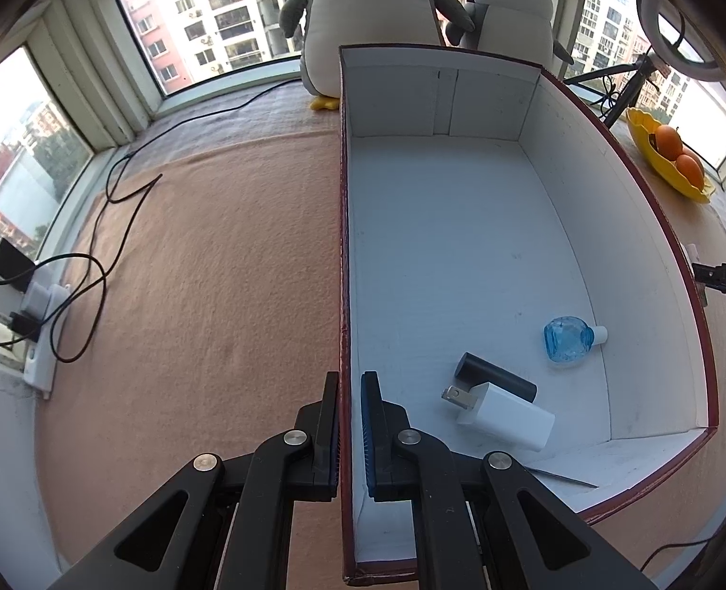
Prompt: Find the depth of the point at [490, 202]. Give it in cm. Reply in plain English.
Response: Seen from the camera, the point at [490, 202] lies at a depth of 22.5 centimeters.

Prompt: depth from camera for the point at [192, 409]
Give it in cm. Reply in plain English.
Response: The point at [192, 409] is at a depth of 16.7 centimeters.

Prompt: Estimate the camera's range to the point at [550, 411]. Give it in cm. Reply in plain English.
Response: The point at [550, 411] has a depth from the camera of 15.4 centimeters.

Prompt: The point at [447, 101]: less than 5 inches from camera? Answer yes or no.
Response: No.

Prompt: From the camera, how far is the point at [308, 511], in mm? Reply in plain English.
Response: The estimated depth of the point at [308, 511] from the camera is 138 millimeters.

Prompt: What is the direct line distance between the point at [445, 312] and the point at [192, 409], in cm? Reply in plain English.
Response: The point at [192, 409] lies at a distance from the point at [445, 312] of about 18.6 centimeters.

